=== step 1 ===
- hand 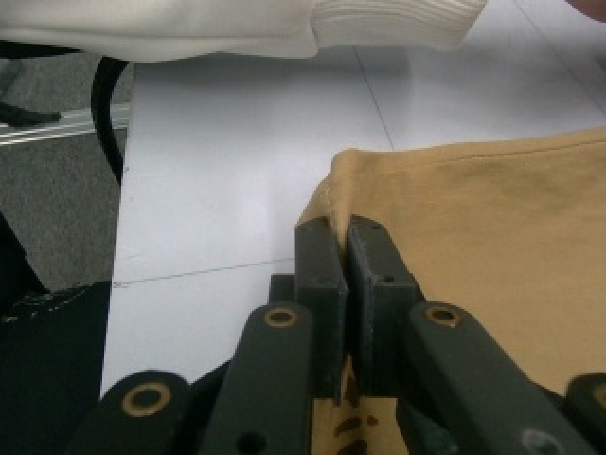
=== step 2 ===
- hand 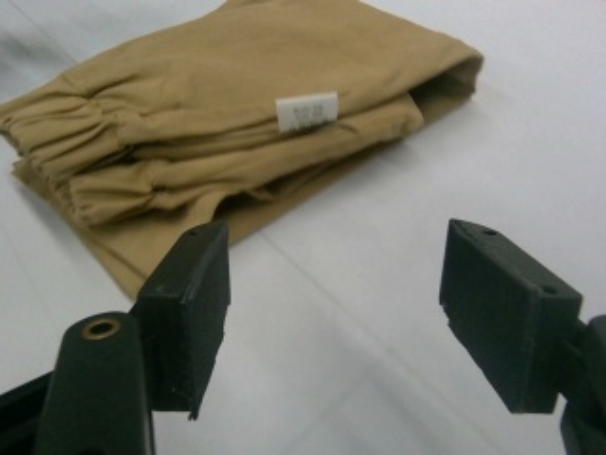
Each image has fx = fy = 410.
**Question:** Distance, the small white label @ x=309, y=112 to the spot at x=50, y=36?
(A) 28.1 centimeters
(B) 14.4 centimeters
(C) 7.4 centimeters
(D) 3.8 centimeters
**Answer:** (A)

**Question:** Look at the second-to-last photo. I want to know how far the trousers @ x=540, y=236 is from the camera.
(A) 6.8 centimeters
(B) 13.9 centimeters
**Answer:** (B)

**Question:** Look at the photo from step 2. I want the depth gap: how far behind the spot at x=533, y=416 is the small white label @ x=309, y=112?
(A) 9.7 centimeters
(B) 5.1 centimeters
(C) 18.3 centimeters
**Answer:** (B)

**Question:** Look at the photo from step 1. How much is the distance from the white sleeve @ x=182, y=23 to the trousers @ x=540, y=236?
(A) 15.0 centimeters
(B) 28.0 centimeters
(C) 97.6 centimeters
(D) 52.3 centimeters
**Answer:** (A)

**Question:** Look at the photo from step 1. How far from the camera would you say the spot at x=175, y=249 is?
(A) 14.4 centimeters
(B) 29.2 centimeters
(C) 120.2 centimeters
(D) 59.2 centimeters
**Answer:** (A)

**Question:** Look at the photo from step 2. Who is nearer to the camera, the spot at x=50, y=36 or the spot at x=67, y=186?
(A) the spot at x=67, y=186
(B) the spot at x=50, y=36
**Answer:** (A)

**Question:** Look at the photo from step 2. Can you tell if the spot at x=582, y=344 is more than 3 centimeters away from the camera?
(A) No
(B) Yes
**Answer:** (B)

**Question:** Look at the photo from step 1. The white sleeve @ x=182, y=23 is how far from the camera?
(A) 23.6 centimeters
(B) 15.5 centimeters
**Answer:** (B)

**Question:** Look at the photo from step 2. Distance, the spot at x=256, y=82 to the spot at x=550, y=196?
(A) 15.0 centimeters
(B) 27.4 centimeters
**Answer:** (A)

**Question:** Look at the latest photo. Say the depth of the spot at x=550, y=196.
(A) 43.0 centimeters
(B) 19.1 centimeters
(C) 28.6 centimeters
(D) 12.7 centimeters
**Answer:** (B)

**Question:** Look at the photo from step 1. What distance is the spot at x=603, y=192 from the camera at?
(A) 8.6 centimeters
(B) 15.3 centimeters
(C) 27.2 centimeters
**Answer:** (B)

